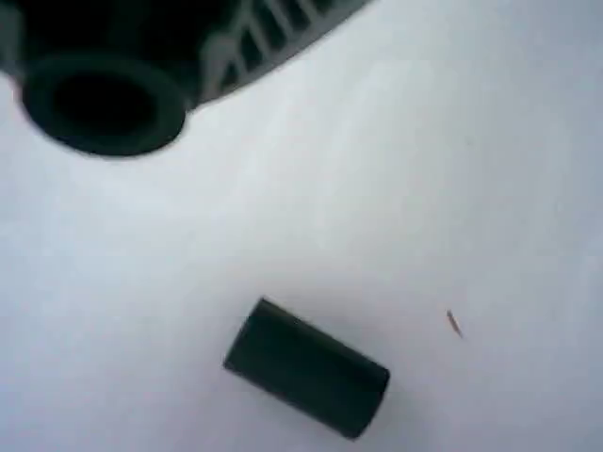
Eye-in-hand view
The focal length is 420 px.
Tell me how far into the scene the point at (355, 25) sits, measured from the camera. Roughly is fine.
From where the picture was taken, the point at (355, 25) is about 0.24 metres away.
